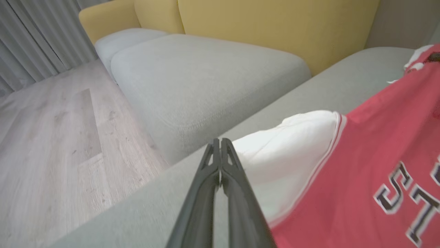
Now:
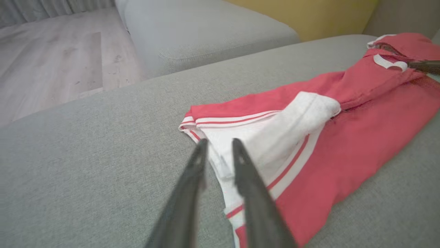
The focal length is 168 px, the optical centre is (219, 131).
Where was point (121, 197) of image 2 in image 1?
out of view
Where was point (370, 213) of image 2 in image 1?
out of view
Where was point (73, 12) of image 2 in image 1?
[58, 72]
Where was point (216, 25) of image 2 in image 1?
[219, 72]
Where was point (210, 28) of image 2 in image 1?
[214, 77]
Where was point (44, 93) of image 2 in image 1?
[40, 171]
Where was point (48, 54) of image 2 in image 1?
[39, 124]
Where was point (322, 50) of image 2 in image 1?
[363, 88]
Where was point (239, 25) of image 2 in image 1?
[242, 67]
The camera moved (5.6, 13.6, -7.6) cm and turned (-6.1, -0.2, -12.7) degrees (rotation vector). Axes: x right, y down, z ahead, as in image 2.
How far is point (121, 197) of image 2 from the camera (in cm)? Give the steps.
In image 1: out of view, so can't triangulate
Estimated depth ≈ 16.1 cm
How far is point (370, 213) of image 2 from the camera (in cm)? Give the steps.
In image 1: out of view, so can't triangulate
Estimated depth ≈ 15.2 cm
